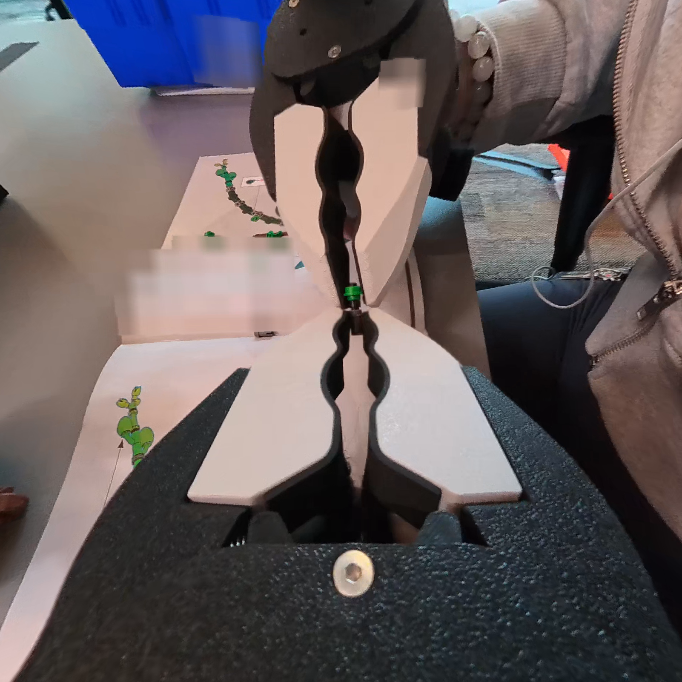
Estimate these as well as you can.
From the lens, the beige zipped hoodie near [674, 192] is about 6.8 inches away.
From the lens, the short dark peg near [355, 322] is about 5.1 inches away.
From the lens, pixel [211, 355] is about 7.6 inches away.
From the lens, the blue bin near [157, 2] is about 11.9 inches away.
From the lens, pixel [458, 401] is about 3.3 inches away.
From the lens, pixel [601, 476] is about 8.8 inches away.
